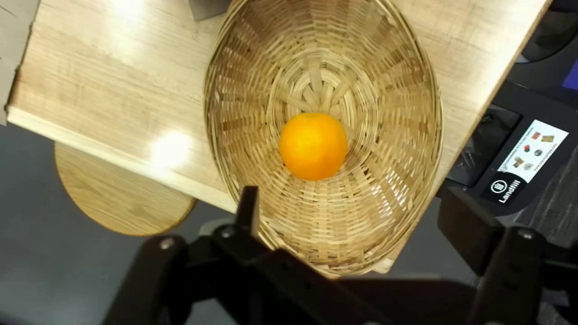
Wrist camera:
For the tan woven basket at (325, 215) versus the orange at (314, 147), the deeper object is the tan woven basket.
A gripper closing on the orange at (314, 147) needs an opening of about 6 centimetres.
